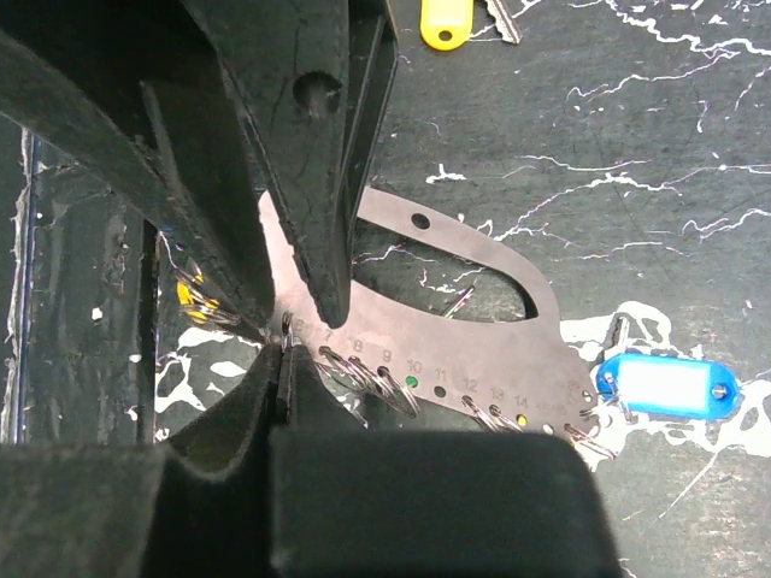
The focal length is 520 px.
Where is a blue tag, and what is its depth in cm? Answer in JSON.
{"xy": [669, 385], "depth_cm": 19.5}
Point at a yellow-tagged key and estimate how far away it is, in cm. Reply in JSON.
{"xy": [446, 30], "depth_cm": 22.9}
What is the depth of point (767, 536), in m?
0.187
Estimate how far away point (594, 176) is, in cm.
21.2
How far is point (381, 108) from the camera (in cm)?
14.2
